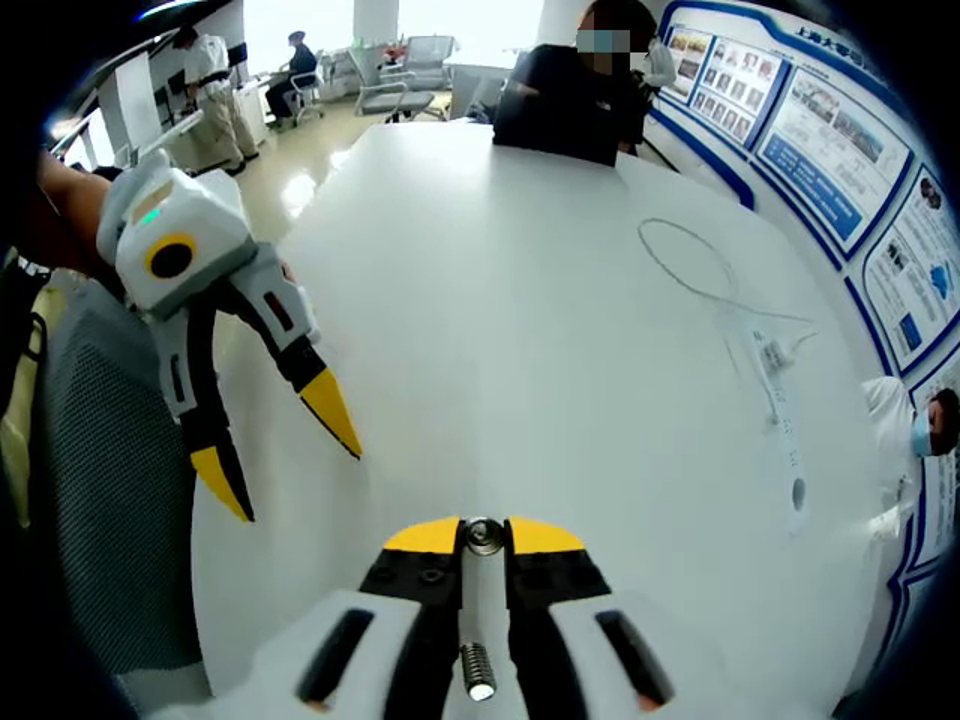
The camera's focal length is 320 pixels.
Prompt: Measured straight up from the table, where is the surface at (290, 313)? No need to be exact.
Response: It's 3 inches up.

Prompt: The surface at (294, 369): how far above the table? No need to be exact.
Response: Its height is 3 inches.

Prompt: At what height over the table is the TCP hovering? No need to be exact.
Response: The drop is 3 inches.

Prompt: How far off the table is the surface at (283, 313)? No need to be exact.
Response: It's 3 inches up.

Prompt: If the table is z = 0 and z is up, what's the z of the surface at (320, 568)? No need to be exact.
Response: Its height is 0 inches.

